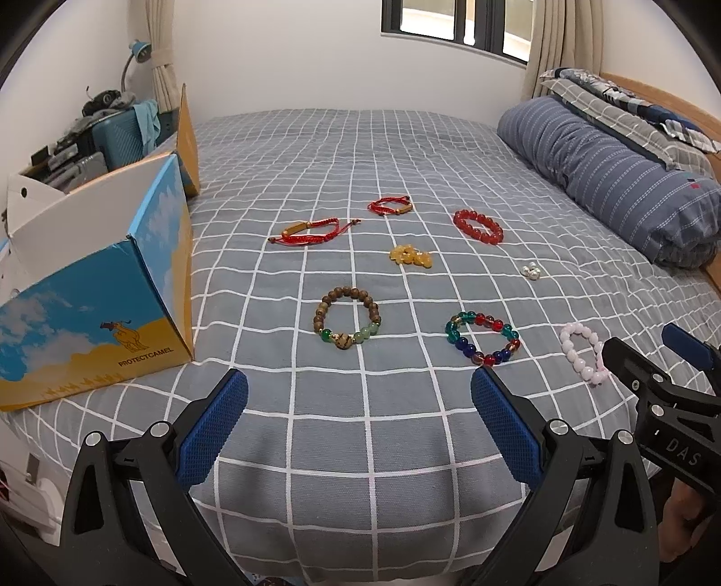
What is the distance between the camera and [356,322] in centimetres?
22.9

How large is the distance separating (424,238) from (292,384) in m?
0.232

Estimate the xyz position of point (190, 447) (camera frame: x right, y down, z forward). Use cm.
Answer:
(-4.8, 4.3, 6.0)

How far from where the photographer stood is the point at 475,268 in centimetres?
28.7

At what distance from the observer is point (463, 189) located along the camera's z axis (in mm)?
499

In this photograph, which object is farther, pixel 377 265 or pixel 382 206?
pixel 382 206

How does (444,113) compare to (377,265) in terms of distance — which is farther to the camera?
(444,113)

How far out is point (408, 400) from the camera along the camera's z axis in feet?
0.566

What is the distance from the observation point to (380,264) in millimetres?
283

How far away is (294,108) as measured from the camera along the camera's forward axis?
1.009m

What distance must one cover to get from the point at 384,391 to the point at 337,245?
17.9 centimetres

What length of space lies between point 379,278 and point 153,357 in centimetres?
21.5

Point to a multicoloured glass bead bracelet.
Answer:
(483,337)

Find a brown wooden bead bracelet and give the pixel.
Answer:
(347, 322)

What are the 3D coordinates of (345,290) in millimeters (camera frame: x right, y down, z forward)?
(-11, -5, 251)

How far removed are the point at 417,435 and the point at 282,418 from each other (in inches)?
3.37

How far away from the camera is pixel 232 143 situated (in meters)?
0.794

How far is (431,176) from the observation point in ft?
1.814
